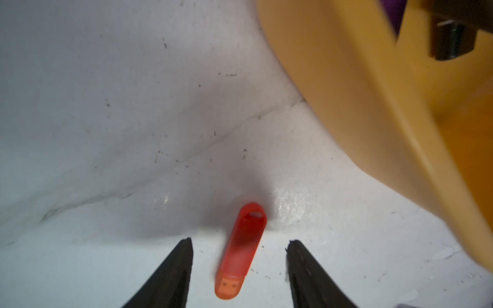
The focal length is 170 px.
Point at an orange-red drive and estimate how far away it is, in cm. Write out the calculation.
Position in the image: (250, 222)
Edge pixels: (226, 246), (253, 256)
Apparent size = √((253 - 226)² + (256 - 246)²) = 29 px
Physical size ≈ 1.7 cm
Distance = focal length · physical size / apparent size = 170 · 1.7 / 29 = 10.0 cm
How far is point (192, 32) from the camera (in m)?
0.082
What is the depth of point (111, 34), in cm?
7.8
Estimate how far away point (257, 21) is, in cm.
8.4
